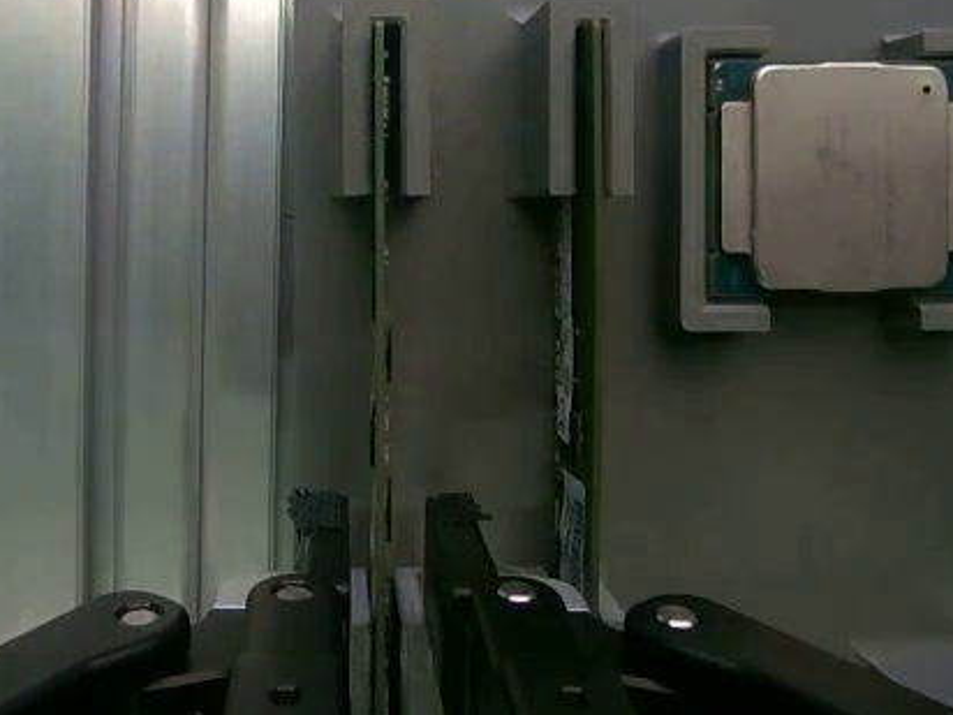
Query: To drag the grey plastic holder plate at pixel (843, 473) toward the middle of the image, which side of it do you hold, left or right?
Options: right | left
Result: left
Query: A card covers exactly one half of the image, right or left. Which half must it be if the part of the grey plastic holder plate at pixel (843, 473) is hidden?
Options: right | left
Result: right
